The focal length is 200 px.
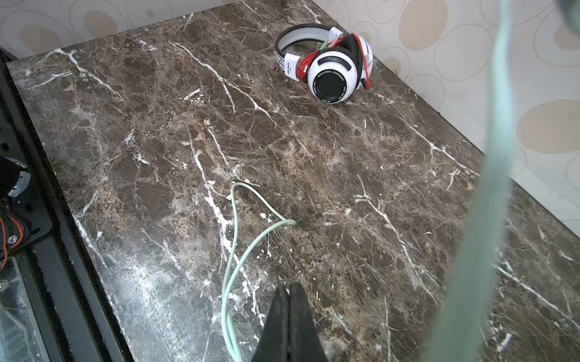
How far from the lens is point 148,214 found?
1.000 ft

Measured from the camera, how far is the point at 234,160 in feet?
1.184

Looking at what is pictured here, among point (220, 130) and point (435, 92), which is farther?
point (435, 92)

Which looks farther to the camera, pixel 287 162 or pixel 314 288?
pixel 287 162

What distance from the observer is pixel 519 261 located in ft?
1.210

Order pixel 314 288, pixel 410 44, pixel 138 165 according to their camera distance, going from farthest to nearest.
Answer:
pixel 410 44
pixel 138 165
pixel 314 288

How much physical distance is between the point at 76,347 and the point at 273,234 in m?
0.257

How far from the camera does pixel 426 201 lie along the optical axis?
1.280 ft

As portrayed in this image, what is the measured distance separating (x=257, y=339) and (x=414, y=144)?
1.467 feet

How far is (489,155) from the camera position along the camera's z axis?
0.466 metres

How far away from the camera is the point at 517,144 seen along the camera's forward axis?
447 millimetres

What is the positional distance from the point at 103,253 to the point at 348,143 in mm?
431

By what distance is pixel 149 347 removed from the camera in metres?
0.246

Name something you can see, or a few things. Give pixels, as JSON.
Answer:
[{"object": "pale green cable", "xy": [233, 250]}]

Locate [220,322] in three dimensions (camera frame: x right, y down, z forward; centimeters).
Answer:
(-9.0, 17.6, 26.6)

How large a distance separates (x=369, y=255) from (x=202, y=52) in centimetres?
51.9

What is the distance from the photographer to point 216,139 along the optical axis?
1.224ft

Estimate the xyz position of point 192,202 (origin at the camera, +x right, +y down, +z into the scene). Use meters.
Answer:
(-0.153, 0.036, 0.321)
